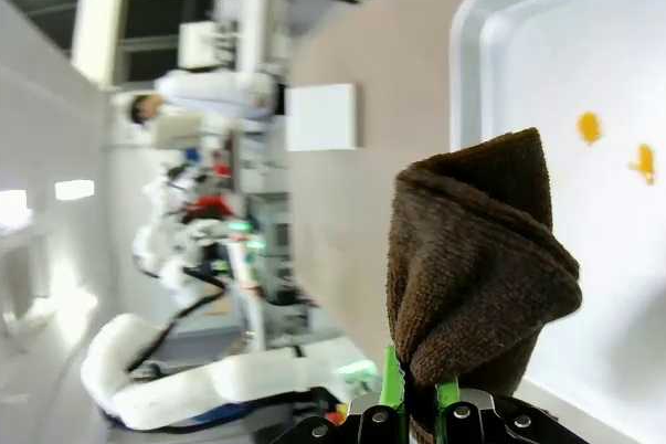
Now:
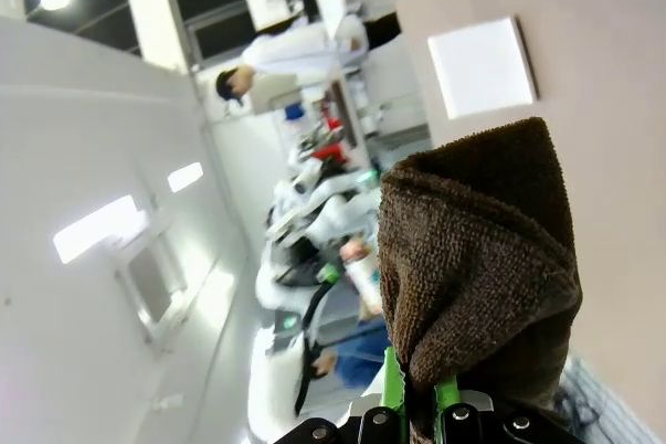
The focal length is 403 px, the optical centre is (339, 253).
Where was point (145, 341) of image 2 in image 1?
[1, 334]
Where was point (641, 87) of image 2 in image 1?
[418, 133]
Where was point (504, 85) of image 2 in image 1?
[333, 133]
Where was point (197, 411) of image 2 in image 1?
[39, 420]
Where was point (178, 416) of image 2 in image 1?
[21, 419]
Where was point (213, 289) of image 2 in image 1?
[75, 306]
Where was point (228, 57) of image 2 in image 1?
[147, 86]
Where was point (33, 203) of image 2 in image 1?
out of view
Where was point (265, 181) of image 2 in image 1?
[146, 217]
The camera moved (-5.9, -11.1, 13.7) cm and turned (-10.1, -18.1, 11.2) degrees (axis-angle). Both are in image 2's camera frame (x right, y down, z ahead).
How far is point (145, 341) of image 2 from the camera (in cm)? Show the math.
Same point in image 1: (1, 334)
Lens distortion: too large to triangulate
Depth ≈ 244.3 cm
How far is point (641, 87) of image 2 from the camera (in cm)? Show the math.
Same point in image 1: (418, 133)
Lens distortion: too large to triangulate
Depth ≈ 24.8 cm
